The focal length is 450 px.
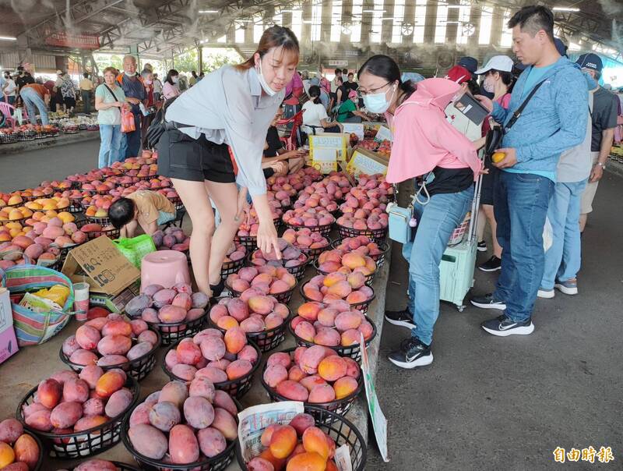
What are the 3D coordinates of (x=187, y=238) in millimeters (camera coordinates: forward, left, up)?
(3199, 878, -19)

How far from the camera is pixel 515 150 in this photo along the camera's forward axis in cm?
244

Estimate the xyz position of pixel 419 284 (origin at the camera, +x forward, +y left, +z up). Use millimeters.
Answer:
(2346, -559, -252)

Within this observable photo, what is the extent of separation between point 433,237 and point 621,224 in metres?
4.46

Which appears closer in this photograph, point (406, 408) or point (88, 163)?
point (406, 408)

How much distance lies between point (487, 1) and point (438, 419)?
34.2m

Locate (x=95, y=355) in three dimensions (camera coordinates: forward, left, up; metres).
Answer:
(1.71, 0.82, -0.45)

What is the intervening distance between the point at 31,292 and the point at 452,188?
2162 millimetres

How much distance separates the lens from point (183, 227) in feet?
14.9

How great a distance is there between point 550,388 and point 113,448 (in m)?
2.06

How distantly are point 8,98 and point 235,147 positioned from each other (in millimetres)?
13540

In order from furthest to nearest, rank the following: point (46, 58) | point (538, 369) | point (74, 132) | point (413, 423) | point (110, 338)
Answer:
point (46, 58) → point (74, 132) → point (538, 369) → point (413, 423) → point (110, 338)

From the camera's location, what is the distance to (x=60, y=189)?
422cm

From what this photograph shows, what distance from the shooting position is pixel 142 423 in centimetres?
129

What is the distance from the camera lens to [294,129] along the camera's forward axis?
20.4 feet

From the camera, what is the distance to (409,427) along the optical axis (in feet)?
6.70

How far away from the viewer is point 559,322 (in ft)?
9.87

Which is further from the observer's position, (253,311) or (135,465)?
(253,311)

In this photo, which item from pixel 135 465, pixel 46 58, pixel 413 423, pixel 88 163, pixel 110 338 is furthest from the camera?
pixel 46 58

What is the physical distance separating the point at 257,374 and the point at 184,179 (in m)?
1.01

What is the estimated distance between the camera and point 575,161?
300 centimetres

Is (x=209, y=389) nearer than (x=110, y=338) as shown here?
Yes

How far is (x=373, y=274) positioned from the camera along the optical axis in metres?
2.78
